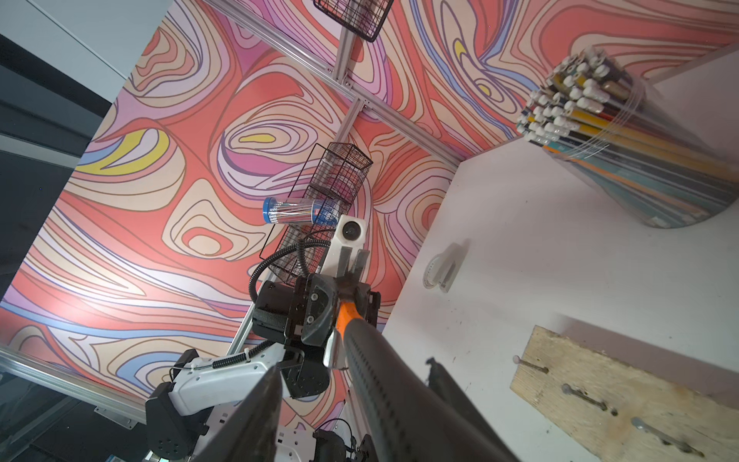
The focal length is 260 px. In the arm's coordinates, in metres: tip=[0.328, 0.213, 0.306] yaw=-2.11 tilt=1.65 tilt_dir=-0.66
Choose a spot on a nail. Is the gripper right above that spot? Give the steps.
Nail: at (535, 366)
Going straight down, the gripper lands: below the picture
Error right in the picture ≈ -0.015 m
Error up in the picture ≈ 0.152 m
Picture right, in the arm's axes = (cos(yaw), sin(yaw)) = (cos(-2.11), sin(-2.11)) = (-0.513, -0.858)
Picture up, in the arm's axes = (-sin(yaw), cos(yaw)) = (0.858, -0.513)
Move = error right × picture right + error up × picture up = -0.015 × (-0.513, -0.858) + 0.152 × (0.858, -0.513) = (0.138, -0.065) m
New position = tip + move = (0.328, 0.213) + (0.138, -0.065) = (0.466, 0.148) m
Length of the move = √(0.138² + (-0.065)²) = 0.153 m
Lined up (within 0.02 m)? 0.153 ≥ 0.02, so no
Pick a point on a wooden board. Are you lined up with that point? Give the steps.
Wooden board: at (558, 350)
Going straight down, the gripper lands: below the picture
Error right in the picture ≈ 0.012 m
Error up in the picture ≈ 0.159 m
Picture right, in the arm's axes = (cos(yaw), sin(yaw)) = (cos(-2.11), sin(-2.11)) = (-0.513, -0.858)
Picture up, in the arm's axes = (-sin(yaw), cos(yaw)) = (0.858, -0.513)
Move = error right × picture right + error up × picture up = 0.012 × (-0.513, -0.858) + 0.159 × (0.858, -0.513) = (0.130, -0.092) m
New position = tip + move = (0.328, 0.213) + (0.130, -0.092) = (0.458, 0.121) m
Length of the move = √(0.130² + (-0.092)²) = 0.159 m
Lined up (within 0.02 m)? 0.159 ≥ 0.02, so no
